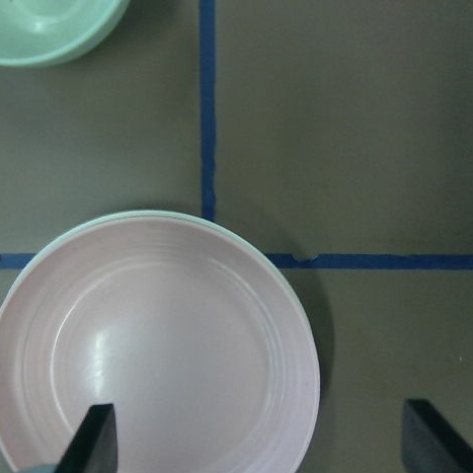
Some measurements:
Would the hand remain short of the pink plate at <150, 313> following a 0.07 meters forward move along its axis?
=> Yes.
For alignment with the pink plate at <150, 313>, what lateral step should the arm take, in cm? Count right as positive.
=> -6.0
